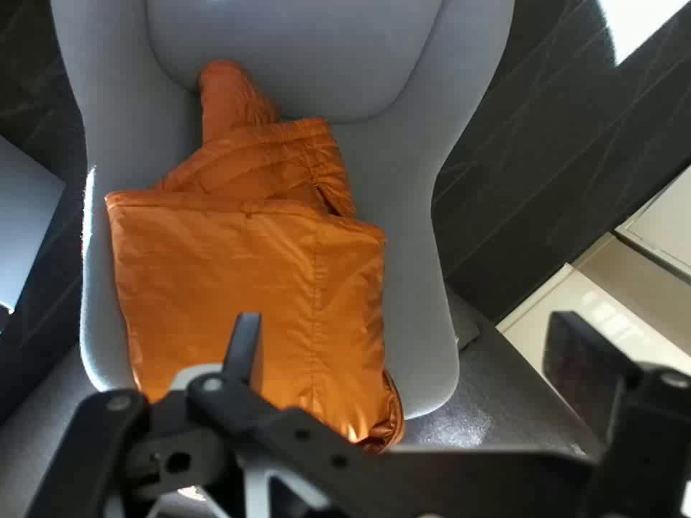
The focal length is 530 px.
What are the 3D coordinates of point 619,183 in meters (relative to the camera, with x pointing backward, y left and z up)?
(-1.755, -0.868, 0.242)

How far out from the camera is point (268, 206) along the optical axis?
608mm

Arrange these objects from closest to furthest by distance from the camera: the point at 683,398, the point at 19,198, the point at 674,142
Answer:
the point at 683,398
the point at 19,198
the point at 674,142

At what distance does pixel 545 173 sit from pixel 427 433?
0.918 m

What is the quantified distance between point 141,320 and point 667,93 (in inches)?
64.07

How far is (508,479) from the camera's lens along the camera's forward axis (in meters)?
0.090

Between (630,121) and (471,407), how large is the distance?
1.018 meters

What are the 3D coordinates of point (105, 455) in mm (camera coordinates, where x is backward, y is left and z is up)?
(-87, 41, -33)

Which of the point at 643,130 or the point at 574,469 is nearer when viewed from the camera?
the point at 574,469

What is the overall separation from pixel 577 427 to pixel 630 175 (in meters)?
0.927

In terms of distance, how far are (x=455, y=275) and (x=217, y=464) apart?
170.5 cm

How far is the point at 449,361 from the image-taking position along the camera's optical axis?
0.760 m

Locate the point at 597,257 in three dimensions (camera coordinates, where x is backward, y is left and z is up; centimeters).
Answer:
(-204.8, -93.6, 0.6)

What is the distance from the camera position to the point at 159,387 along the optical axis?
575 mm

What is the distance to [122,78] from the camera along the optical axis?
0.601 metres

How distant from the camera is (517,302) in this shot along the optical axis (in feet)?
6.373

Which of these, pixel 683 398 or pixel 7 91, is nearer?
pixel 683 398

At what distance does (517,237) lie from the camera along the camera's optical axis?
176.4cm

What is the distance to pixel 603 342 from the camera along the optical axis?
13.9cm

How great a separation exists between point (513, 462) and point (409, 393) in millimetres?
640

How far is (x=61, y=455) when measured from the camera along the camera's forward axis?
0.088 metres

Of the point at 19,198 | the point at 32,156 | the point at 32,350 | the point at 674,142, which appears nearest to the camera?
the point at 19,198

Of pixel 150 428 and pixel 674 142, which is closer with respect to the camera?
pixel 150 428
